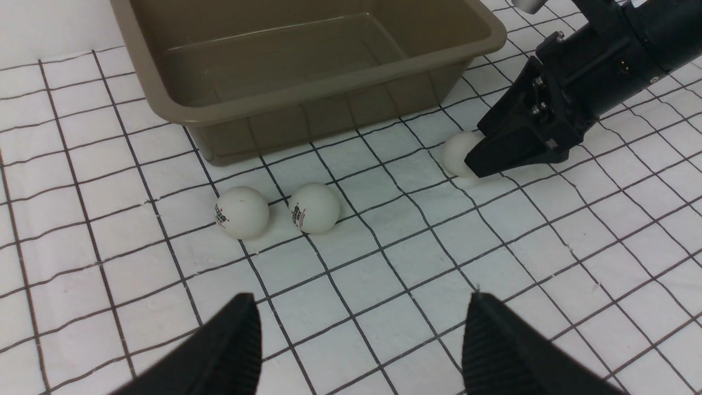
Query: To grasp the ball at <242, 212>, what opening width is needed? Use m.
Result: 0.039 metres.
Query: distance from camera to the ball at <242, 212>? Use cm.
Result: 36.1 centimetres.
